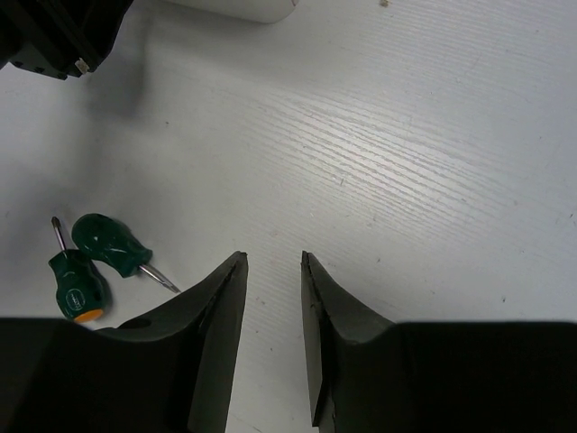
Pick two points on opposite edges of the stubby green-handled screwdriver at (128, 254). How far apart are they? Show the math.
True size ≈ 3.0 cm
Edge pixels: (119, 271), (137, 240)
Size in pixels = √((137 - 119)² + (271 - 240)²) = 36 px
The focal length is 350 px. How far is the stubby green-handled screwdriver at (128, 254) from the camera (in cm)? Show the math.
Depth = focal length · true size / size in pixels = 350 · 3.0 / 36 = 29.2 cm
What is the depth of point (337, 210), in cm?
25.3
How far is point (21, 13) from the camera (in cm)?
19.2
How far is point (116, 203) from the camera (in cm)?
30.1
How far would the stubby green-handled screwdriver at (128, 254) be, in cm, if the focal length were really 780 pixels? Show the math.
Depth = focal length · true size / size in pixels = 780 · 3.0 / 36 = 65.0 cm
